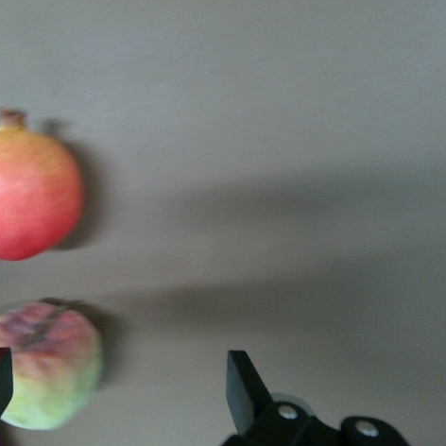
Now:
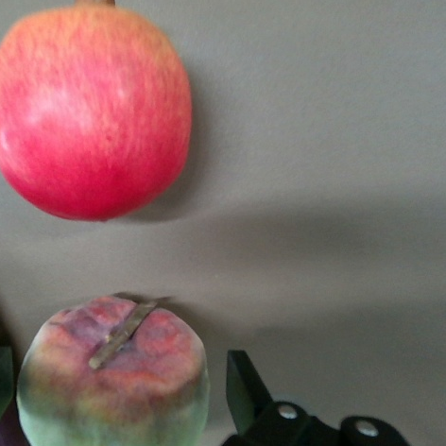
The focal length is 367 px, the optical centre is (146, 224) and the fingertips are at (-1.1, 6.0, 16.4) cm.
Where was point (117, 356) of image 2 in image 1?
[34, 343]
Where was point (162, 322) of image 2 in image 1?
[69, 320]
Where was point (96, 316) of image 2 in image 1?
[26, 317]
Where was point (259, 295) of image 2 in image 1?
[141, 298]
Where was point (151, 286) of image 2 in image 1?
[68, 293]
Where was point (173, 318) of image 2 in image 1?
[77, 317]
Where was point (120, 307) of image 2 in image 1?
[44, 310]
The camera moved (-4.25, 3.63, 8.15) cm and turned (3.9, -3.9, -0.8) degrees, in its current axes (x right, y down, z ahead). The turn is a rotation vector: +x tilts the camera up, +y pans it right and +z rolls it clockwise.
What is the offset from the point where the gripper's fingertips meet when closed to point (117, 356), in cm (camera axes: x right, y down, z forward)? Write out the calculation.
Same point in image 1: (34, 343)
Lens distortion: small
Without the rotation = (34, 343) rotated by (-3.9, 3.9, 0.8) degrees = (57, 367)
Disparity in x = 57 - 117 = -60 px
Pixels from centre = 57 - 146 = -89 px
Depth = (focal length * move right - pixels from centre * move ahead) / disparity = (367 * (-4.25) - (-89) * 8.15) / (-60) = (-1559.75 - (-725.35)) / (-60) = -834.4 / (-60) = 13.9 cm
Right of the camera = (x - centre x) * depth / focal length = (117 - 146) * 13.9 / 367 = -1.1 cm
Down from the camera = (y - centre y) * depth / focal length = (356 - 224) * 13.9 / 367 = 5.0 cm
From the fingertips = (right, down, depth) - fingertips = (-1.1, 5.0, 13.9) - (-1.1, 6.0, 16.4) = (0.0, -1.0, -2.5) cm
Between the fingers? maybe
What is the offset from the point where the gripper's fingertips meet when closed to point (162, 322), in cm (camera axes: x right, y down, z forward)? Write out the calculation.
Same point in image 1: (69, 320)
Lens distortion: small
Without the rotation = (69, 320) rotated by (-3.9, 3.9, 0.8) degrees = (92, 345)
Disparity in x = 92 - 162 = -70 px
Pixels from centre = 92 - 146 = -54 px
Depth = (focal length * move right - pixels from centre * move ahead) / disparity = (367 * (-4.25) - (-54) * 8.15) / (-70) = (-1559.75 - (-440.1)) / (-70) = -1119.65 / (-70) = 16.0 cm
Right of the camera = (x - centre x) * depth / focal length = (162 - 146) * 16.0 / 367 = 0.7 cm
Down from the camera = (y - centre y) * depth / focal length = (322 - 224) * 16.0 / 367 = 4.3 cm
From the fingertips = (right, down, depth) - fingertips = (0.7, 4.3, 16.0) - (-1.1, 6.0, 16.4) = (1.8, -1.7, -0.4) cm
Between the fingers? maybe
